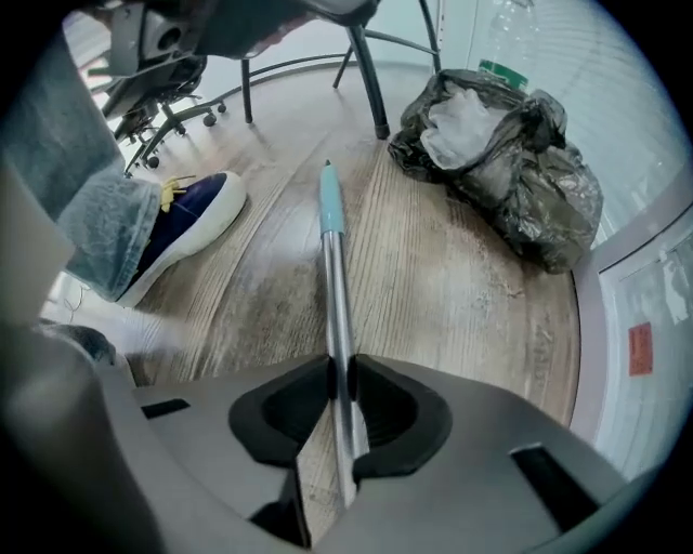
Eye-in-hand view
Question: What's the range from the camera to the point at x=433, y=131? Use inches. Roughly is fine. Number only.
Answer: 5

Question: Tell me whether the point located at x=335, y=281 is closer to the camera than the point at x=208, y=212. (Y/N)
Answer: Y

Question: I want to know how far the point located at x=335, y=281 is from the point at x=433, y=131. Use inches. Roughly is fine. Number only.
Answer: 7

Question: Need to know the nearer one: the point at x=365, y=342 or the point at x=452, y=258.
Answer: point at x=365, y=342

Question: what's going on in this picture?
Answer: a gripper is holding a pen above a wood-look floor, with someone's sneaker on the left and a dark plastic bag on the right.

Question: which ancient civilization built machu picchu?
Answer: the inca built machu picchu in the 15th century.

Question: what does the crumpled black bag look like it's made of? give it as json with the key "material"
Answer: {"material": "plastic"}

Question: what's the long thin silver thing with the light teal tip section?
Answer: a pen

